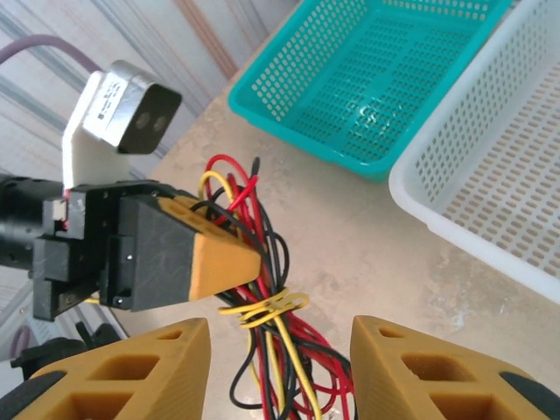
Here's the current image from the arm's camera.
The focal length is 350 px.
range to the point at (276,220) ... 500 mm
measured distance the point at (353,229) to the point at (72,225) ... 350 mm
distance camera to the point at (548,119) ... 406 mm
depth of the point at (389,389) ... 65 mm
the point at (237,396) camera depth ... 421 mm
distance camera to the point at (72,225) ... 161 mm
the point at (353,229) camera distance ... 450 mm
